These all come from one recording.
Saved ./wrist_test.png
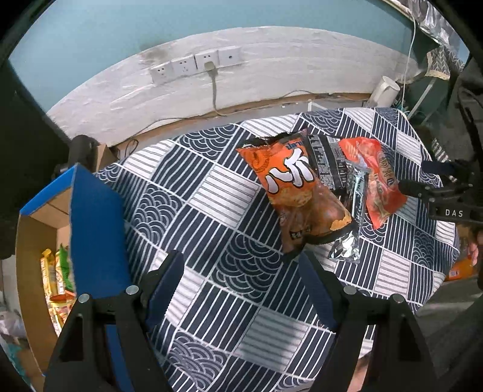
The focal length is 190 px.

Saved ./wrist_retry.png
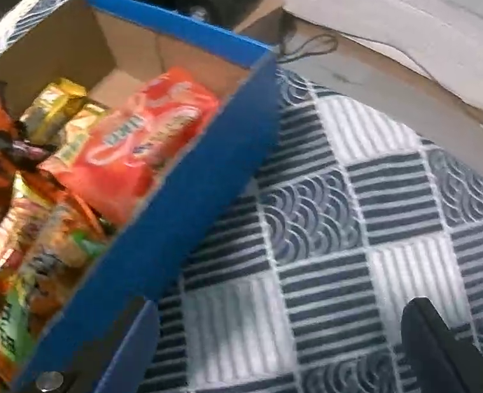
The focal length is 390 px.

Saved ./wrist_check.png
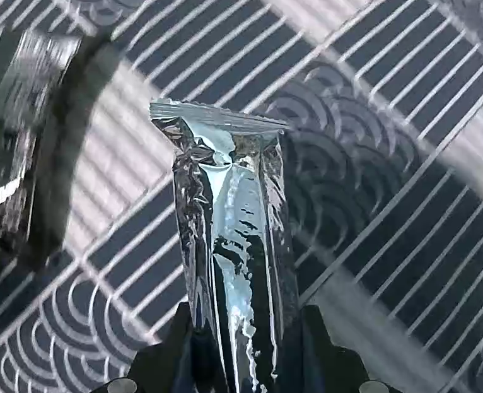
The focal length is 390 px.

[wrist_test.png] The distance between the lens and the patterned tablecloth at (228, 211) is 9 inches.
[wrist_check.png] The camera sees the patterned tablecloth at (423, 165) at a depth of 6 inches.
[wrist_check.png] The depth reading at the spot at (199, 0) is 6 inches.
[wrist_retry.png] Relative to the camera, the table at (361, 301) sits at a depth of 10 inches.
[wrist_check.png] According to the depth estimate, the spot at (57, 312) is 5 inches from the camera.
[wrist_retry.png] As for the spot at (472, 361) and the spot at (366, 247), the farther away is the spot at (366, 247).
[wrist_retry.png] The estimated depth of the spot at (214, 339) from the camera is 10 inches.
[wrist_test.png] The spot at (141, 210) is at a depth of 9 inches.
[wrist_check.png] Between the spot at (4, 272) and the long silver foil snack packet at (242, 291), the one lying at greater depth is the spot at (4, 272).
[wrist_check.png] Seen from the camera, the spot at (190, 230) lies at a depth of 4 inches.
